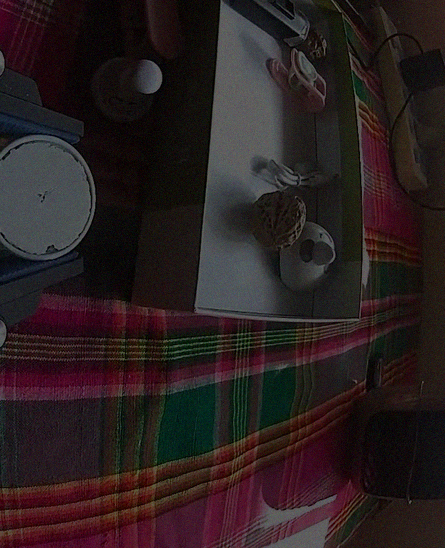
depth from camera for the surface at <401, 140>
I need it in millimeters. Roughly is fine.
433 mm
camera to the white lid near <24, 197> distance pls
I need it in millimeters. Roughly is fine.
92 mm
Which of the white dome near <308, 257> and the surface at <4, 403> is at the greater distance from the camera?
The white dome near <308, 257>
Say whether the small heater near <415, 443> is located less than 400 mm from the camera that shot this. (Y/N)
Y
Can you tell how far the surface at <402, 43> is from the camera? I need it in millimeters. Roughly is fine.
540 mm
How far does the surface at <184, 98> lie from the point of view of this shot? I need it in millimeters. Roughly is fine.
150 mm
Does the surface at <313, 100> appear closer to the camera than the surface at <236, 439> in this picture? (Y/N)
N
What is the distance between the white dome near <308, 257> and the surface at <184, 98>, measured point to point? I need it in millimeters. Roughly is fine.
117 mm
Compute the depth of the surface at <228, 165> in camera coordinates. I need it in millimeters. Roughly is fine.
200 mm
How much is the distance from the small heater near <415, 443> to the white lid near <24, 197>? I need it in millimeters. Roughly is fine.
337 mm
